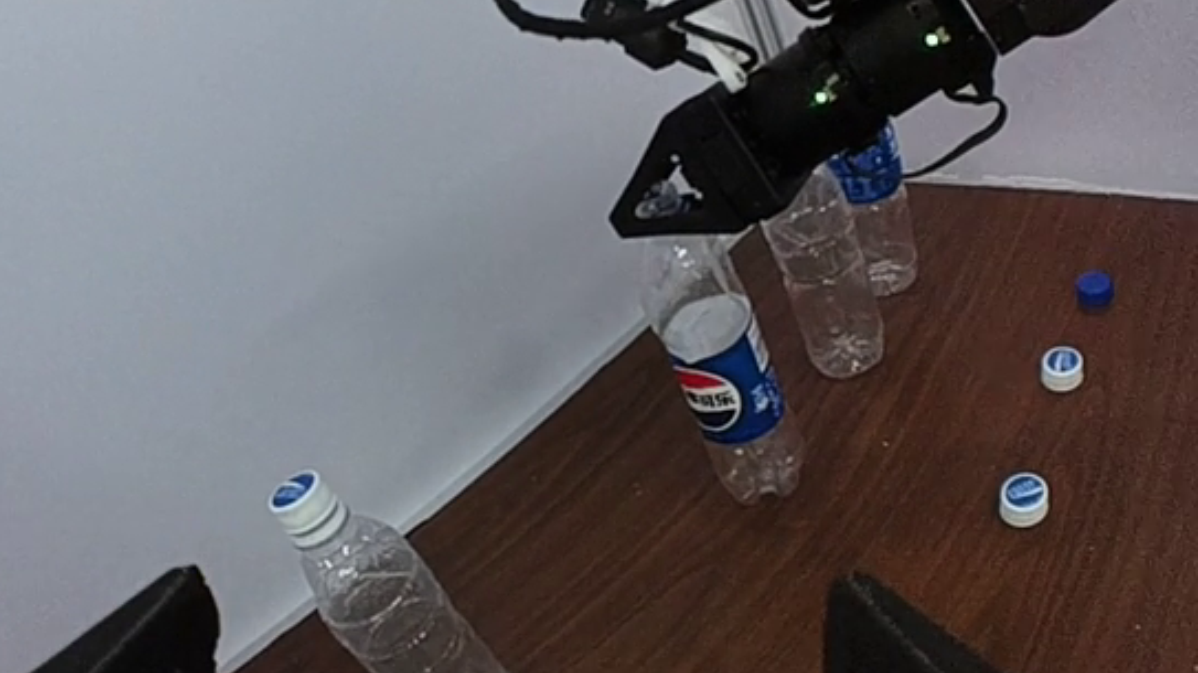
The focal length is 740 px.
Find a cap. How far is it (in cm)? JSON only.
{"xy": [307, 508], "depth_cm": 31.6}
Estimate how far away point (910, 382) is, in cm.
49.0
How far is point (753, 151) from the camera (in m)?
0.323
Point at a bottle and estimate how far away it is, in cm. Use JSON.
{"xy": [382, 603], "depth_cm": 32.4}
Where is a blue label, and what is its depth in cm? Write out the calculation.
Pixel: (729, 387)
Edge pixels: (688, 405), (772, 371)
Span in pixels = √((772 − 688)² + (405 − 371)²) = 91 px
Physical span ≈ 5.5 cm
Depth = focal length × physical span ÷ span in pixels = 740 × 5.5 ÷ 91 = 44.7 cm
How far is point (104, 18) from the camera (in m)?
0.462
